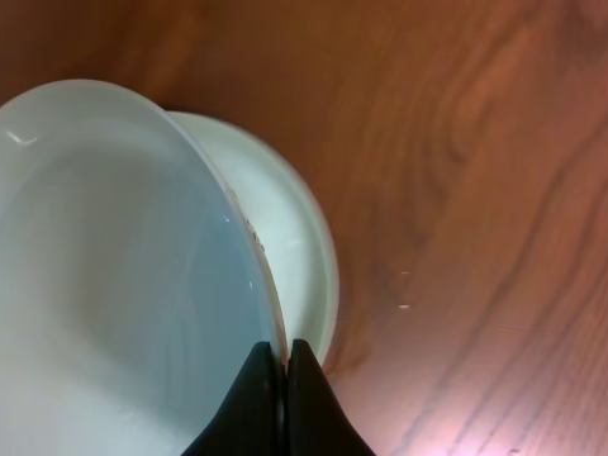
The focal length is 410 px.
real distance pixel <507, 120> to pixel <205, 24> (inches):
7
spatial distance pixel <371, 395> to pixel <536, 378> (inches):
4
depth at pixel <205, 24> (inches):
10
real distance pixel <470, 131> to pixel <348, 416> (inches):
7
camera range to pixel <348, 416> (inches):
9
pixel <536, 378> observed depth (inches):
9
